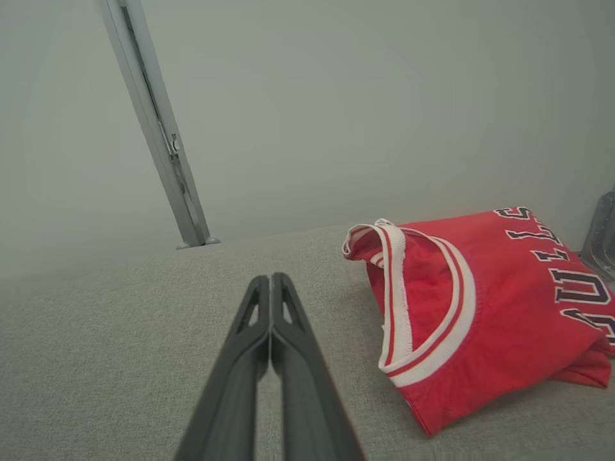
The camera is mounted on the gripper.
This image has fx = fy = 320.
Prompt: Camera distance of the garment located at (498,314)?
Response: Somewhere near 22.9 centimetres.

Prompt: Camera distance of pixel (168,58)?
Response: Somewhere near 62.3 centimetres.

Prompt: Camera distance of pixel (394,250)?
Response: Somewhere near 24.8 centimetres.

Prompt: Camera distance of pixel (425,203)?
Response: Somewhere near 78.1 centimetres.

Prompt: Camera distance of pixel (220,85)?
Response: Somewhere near 65.0 centimetres.

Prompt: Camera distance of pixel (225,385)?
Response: Somewhere near 6.0 centimetres.

